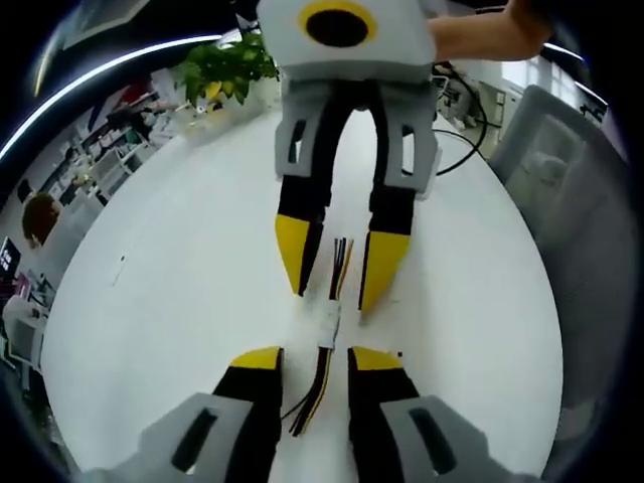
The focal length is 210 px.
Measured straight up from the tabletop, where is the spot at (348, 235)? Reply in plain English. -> Its height is 0.0 cm.
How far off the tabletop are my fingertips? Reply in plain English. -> The drop is 2.0 cm.
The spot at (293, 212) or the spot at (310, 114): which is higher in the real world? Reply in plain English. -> It's the spot at (310, 114).
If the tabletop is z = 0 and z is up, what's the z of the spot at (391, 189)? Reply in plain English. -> It's 8.3 cm up.
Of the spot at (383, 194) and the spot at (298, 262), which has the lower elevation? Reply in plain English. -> It's the spot at (298, 262).
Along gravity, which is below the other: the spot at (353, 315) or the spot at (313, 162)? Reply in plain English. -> The spot at (353, 315) is lower.
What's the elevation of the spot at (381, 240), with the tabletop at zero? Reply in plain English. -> Its height is 6.5 cm.
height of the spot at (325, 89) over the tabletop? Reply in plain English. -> It's 12.8 cm up.
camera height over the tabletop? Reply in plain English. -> It's 14.7 cm up.
